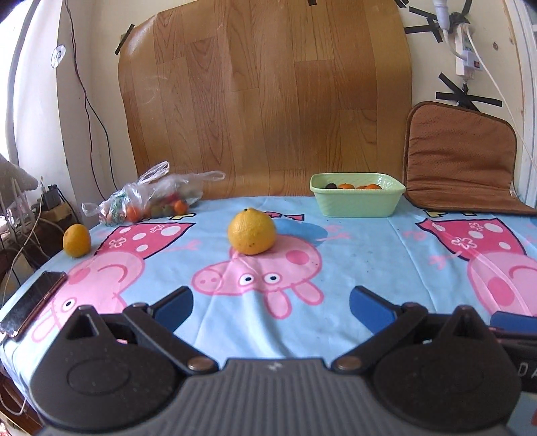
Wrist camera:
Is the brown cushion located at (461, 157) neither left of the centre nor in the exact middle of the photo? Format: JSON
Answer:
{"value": "yes"}
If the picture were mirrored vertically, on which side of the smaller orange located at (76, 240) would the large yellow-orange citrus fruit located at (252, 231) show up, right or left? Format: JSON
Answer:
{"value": "right"}
